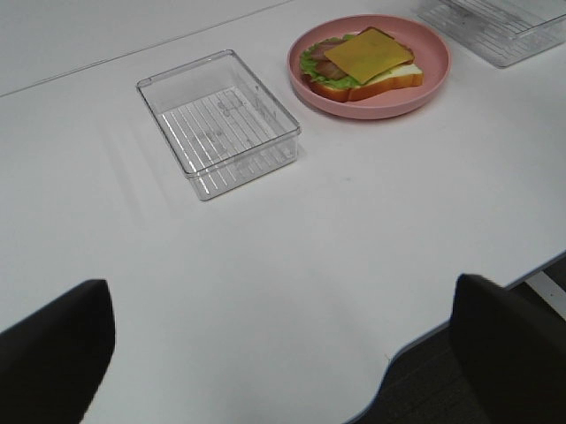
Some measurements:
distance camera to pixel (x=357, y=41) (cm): 58.7
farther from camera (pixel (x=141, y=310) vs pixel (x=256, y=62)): pixel (x=256, y=62)
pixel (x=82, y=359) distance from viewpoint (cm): 10.3
